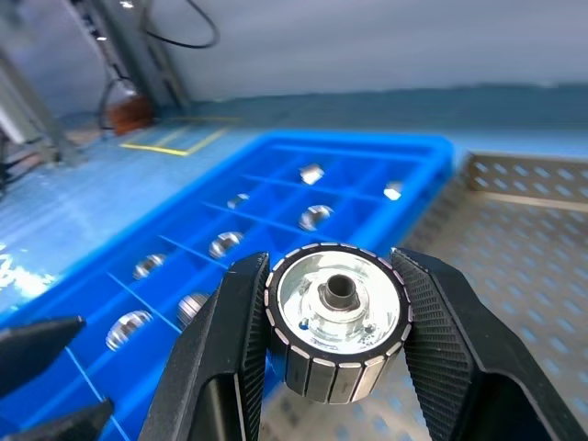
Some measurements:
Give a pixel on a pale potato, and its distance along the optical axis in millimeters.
no pale potato visible
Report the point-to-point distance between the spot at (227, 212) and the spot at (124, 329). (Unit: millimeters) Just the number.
140
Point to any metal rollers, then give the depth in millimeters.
(339, 317), 78 millimetres
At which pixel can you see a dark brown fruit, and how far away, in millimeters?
no dark brown fruit in this image
